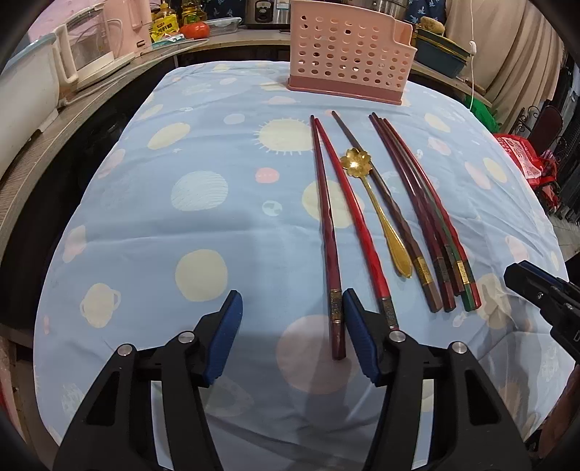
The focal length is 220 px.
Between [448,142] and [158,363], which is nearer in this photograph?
[158,363]

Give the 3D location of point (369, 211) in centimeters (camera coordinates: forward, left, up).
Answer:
(16.2, -6.0, 1.8)

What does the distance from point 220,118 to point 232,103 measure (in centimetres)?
4.4

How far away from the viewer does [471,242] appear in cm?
15.0

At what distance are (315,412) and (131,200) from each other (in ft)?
0.683

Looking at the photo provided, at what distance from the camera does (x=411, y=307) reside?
12.2cm

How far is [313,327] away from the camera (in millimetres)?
116

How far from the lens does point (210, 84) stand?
0.964 ft

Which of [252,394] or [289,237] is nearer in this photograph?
[252,394]

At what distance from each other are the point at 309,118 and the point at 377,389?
0.259 meters

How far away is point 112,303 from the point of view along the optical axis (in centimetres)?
11.2

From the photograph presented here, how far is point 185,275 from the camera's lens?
128 mm

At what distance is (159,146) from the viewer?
0.199 metres

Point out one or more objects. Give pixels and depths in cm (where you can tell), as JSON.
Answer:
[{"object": "blue planet-print cloth", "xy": [203, 232], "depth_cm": 14.5}, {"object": "white pot", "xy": [25, 90]}, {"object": "glass kettle", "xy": [90, 47]}, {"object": "pink perforated holder", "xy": [347, 54], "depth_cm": 22.2}, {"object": "gold spoon", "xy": [377, 210], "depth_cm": 16.2}]

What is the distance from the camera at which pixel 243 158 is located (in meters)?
0.187

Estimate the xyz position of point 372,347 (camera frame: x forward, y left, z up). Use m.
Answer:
(0.071, -0.031, -0.042)

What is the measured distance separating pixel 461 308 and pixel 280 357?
0.131 m

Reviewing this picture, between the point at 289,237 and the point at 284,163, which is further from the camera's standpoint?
the point at 284,163
